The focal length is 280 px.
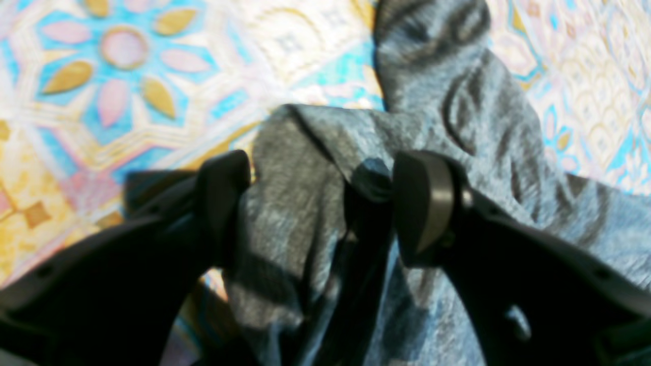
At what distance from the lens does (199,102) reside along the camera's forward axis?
0.362 feet

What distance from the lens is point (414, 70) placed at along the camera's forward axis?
0.13 meters

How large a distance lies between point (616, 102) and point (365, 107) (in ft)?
0.73

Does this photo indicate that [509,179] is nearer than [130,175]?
No

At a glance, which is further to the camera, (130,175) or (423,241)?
(130,175)

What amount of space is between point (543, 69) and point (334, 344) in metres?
0.21

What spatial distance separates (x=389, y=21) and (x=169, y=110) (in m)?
0.11

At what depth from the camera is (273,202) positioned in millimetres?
101

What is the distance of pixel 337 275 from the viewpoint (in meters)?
0.10

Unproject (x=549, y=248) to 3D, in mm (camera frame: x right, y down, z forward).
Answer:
(46, 13, 58)

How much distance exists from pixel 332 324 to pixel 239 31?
125 millimetres

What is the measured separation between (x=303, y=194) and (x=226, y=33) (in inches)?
2.98

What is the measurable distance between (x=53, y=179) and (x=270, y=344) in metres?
0.09

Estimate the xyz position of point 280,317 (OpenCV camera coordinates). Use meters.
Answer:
(-0.017, 0.046, 0.097)

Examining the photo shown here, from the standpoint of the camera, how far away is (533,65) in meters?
0.18

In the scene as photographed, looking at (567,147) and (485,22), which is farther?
(567,147)

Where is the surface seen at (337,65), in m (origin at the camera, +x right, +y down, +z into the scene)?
(0.003, -0.057, 0.132)

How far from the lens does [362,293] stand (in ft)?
0.35

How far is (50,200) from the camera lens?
93mm

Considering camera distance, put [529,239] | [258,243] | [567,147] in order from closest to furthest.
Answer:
[529,239], [258,243], [567,147]

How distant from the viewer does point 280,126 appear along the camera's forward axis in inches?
4.38

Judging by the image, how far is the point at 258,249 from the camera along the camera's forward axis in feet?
0.32

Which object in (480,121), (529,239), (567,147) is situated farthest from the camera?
(567,147)
